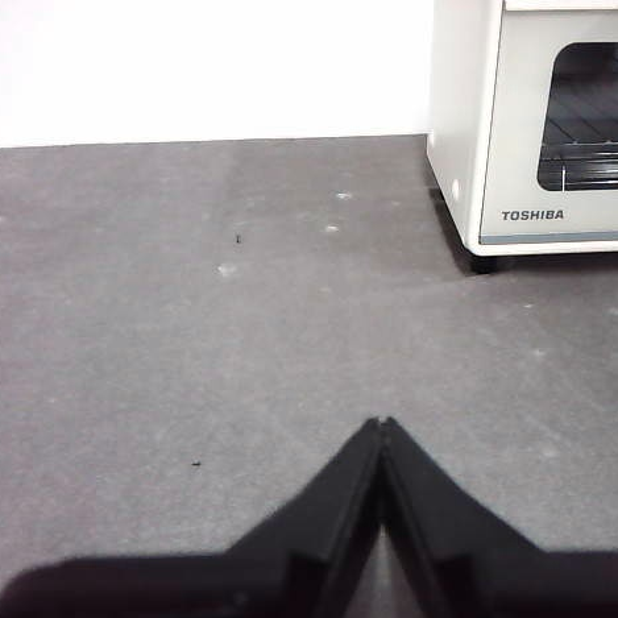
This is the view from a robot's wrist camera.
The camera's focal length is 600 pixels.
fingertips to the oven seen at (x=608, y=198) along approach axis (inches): 11.2
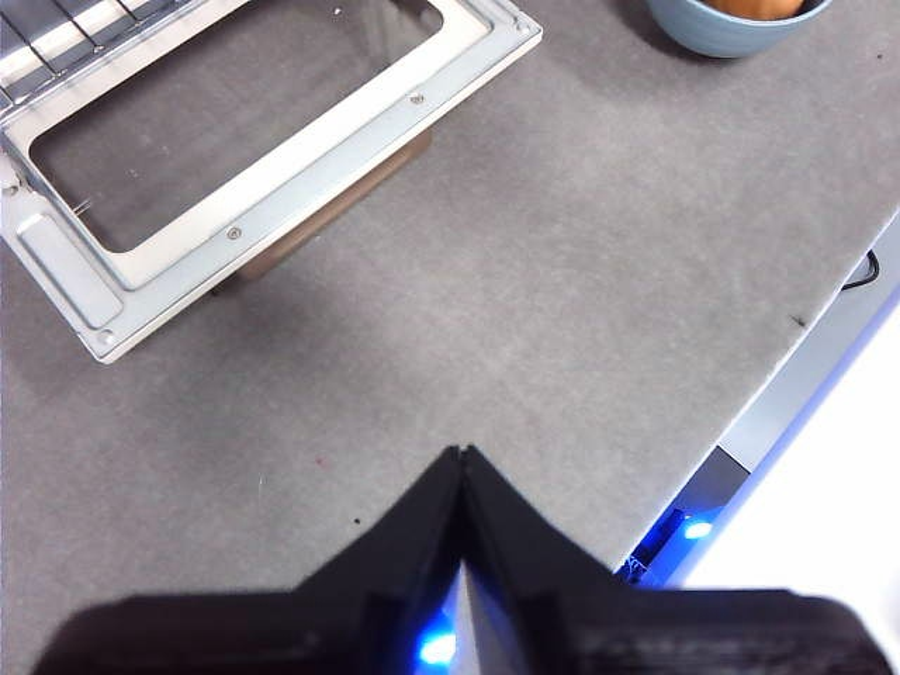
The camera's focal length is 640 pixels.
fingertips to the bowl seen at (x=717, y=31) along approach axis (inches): 12.1
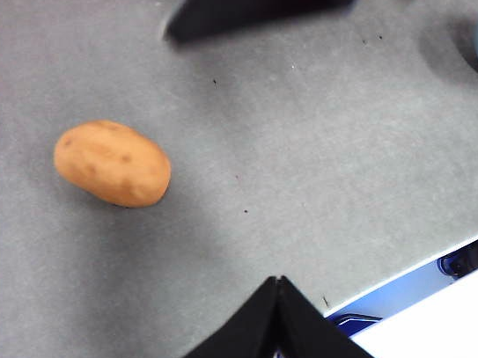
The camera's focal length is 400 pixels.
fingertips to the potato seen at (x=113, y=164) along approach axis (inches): 7.7
